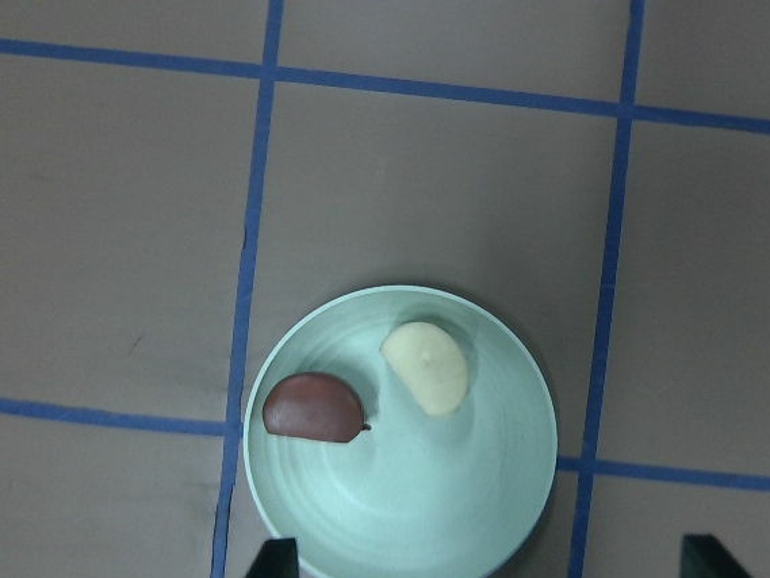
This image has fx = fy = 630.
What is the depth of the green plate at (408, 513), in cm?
40.9
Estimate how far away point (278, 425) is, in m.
0.387
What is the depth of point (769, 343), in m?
0.426
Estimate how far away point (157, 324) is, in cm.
42.6
